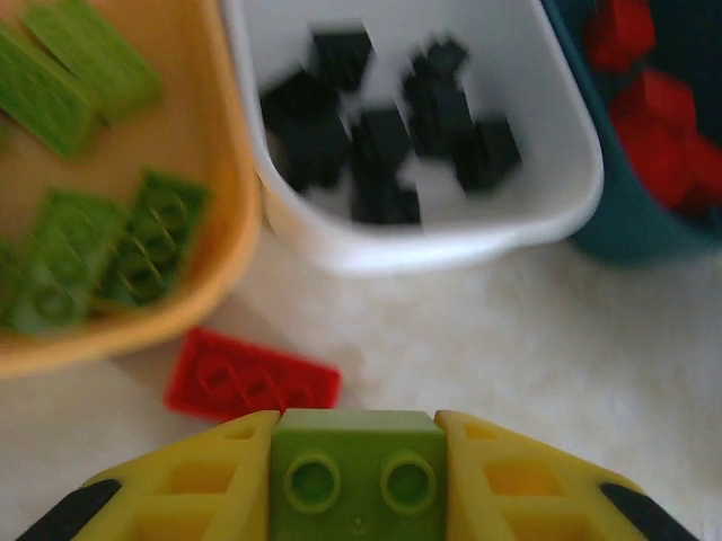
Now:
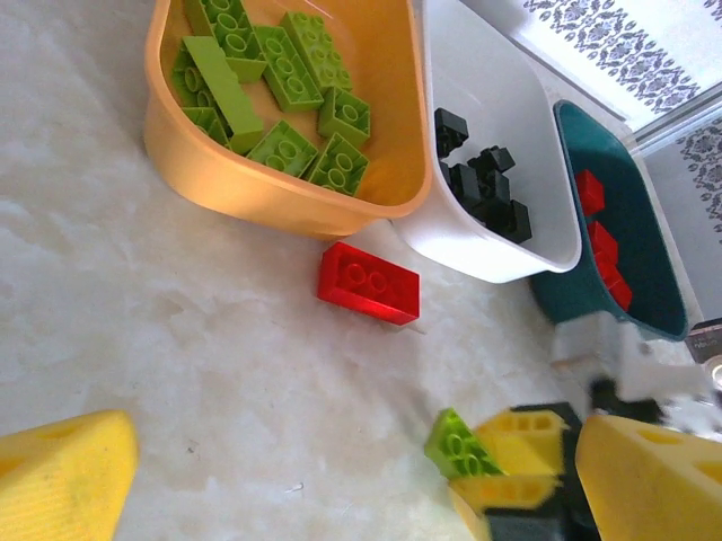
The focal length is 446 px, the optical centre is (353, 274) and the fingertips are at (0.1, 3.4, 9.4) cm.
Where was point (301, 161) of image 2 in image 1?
[107, 245]
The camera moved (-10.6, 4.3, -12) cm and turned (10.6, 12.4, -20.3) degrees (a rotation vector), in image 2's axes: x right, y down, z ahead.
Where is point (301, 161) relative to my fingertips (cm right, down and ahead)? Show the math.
Match in image 1: (107, 245)
Lens distortion: small
Without the rotation = (107, 245) rotated by (-10.6, -12.4, 20.3) degrees = (-16, 214)
Parallax in x = -16 - 301 = -317 px
Pixels from centre = -16 - 353 = -369 px
Depth = (focal length * move right - pixels from centre * move ahead) / parallax = (446 * (-10.6) - (-369) * (-12)) / (-317) = (-4727.6 - 4428) / (-317) = -9155.6 / (-317) = 28.9 cm
Right of the camera = (x - centre x) * depth / focal length = (301 - 353) * 28.9 / 446 = -3.4 cm
Down from the camera = (y - centre y) * depth / focal length = (161 - 274) * 28.9 / 446 = -7.3 cm
From the fingertips = (right, down, depth) - fingertips = (-3.4, -7.3, 28.9) - (0.1, 3.4, 9.4) = (-3.5, -10.7, 19.5) cm
Between the fingers? no
